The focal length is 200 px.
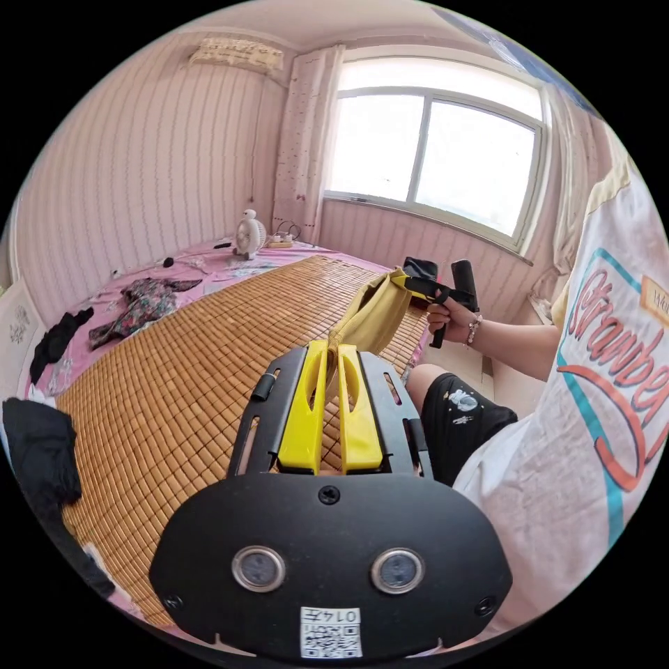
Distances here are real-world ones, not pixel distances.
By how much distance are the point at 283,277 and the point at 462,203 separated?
163.5 centimetres

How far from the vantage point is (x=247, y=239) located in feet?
3.607

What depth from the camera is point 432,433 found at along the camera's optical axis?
1.303 ft

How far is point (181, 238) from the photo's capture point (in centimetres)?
130.1

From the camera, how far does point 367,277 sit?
1.065 m

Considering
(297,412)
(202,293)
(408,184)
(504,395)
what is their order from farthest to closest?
(408,184), (504,395), (202,293), (297,412)

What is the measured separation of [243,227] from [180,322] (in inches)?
32.08

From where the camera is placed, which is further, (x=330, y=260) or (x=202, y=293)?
(x=330, y=260)

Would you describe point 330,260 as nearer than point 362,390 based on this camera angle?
No

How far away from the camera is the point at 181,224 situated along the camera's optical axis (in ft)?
4.024

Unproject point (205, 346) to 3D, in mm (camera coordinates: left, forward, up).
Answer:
(423, 542, -15)

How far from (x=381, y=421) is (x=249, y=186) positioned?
94.46 inches

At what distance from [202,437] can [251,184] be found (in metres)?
2.292

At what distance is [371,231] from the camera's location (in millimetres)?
1664

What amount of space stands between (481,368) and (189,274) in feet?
7.494

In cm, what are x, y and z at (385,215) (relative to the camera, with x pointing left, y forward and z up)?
(-43.0, 151.9, 113.5)

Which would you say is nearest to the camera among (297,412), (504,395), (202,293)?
(297,412)

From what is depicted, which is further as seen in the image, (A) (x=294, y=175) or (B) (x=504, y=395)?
(A) (x=294, y=175)

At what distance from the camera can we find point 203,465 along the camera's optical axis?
0.293 m

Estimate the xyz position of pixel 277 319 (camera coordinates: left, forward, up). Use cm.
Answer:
(21.9, 68.3, 8.1)

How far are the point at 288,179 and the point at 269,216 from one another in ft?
1.616

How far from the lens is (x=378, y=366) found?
0.331 ft

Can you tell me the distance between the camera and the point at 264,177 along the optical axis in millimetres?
1587
